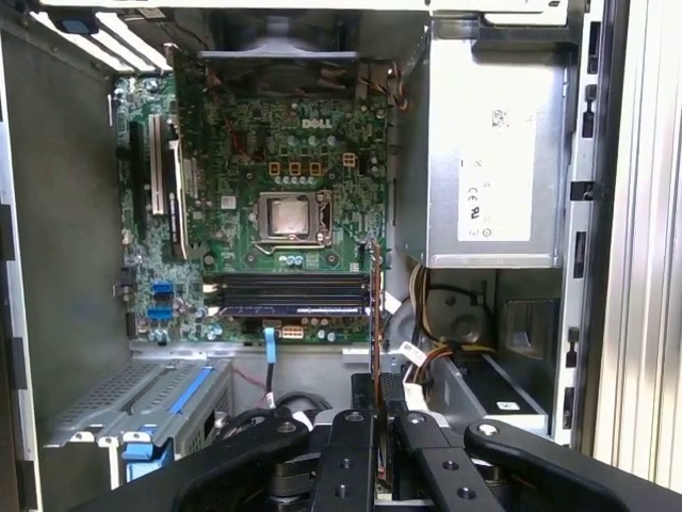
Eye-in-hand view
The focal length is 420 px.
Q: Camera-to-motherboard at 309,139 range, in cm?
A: 36.9 centimetres
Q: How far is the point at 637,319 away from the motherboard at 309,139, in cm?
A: 27.5 centimetres
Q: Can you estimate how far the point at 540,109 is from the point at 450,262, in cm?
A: 10.1 centimetres
